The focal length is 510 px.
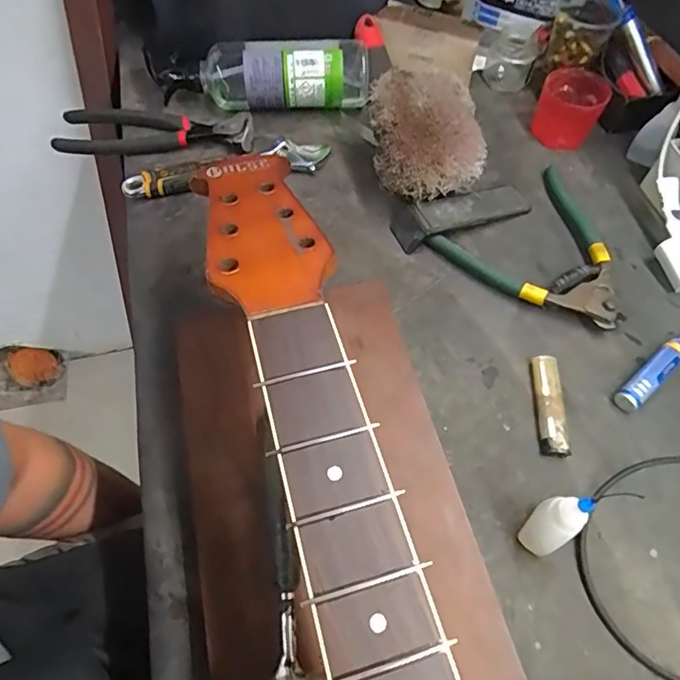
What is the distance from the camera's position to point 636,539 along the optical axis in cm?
34.9

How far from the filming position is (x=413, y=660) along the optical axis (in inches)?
7.79

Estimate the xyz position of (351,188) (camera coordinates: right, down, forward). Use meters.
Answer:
(0.012, -0.154, 0.521)

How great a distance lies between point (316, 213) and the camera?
50.4 cm

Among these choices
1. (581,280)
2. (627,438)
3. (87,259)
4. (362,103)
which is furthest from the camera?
(87,259)

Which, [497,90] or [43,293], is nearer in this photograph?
[497,90]

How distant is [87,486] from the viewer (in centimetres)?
49.8

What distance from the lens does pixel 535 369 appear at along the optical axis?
409 millimetres

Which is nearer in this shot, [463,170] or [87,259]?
[463,170]

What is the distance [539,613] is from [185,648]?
222 millimetres

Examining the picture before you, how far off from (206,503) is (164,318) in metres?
0.169

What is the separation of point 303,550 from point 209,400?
0.186 meters

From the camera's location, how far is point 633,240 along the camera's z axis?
0.481 metres

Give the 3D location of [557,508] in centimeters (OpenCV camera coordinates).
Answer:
(13.0, 10.0, 30.6)

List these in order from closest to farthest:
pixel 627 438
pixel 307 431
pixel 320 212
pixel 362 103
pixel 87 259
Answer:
1. pixel 307 431
2. pixel 627 438
3. pixel 320 212
4. pixel 362 103
5. pixel 87 259

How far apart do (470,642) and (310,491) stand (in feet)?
0.485

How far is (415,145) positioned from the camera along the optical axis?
449mm

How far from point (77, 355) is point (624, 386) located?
4.128ft

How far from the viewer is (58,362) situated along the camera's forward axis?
4.303 feet

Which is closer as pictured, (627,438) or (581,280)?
(627,438)

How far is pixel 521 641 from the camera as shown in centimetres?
32.0

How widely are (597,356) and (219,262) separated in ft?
1.031

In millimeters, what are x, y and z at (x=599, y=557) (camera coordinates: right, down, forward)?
(173, 145, 342)
